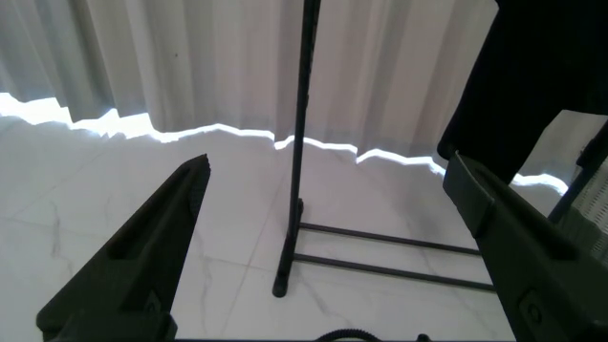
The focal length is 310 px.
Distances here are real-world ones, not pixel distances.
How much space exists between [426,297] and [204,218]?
2.482ft

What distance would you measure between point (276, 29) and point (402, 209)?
3.005ft

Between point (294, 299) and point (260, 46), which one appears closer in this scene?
point (294, 299)

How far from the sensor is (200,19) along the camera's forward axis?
4.294 feet

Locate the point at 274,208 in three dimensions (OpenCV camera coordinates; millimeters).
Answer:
(-106, 140, 1155)

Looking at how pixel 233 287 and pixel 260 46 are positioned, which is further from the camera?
pixel 260 46

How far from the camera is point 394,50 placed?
1333 millimetres

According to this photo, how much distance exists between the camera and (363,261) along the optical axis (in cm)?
100.1

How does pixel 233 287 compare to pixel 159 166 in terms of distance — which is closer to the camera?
pixel 233 287

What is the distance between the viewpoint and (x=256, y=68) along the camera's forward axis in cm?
143.6

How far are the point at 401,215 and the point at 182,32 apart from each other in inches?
46.65

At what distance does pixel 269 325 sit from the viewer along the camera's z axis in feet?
2.607

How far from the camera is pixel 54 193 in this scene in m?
1.083

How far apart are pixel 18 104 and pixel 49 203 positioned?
2.657 ft

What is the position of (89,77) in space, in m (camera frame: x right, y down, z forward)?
(-0.938, -0.409, 1.343)

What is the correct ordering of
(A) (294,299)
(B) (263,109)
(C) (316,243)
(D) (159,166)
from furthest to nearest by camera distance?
(B) (263,109), (D) (159,166), (C) (316,243), (A) (294,299)

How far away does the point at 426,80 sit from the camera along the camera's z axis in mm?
1367

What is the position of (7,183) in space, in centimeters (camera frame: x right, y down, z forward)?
(-106.4, 4.6, 109.6)

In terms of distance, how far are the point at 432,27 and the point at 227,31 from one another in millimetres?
860

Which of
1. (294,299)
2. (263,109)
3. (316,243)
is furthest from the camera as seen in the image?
(263,109)

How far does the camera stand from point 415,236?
112.0 cm

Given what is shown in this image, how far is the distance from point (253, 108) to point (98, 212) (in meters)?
0.825

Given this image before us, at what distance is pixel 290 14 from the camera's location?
1.288 meters
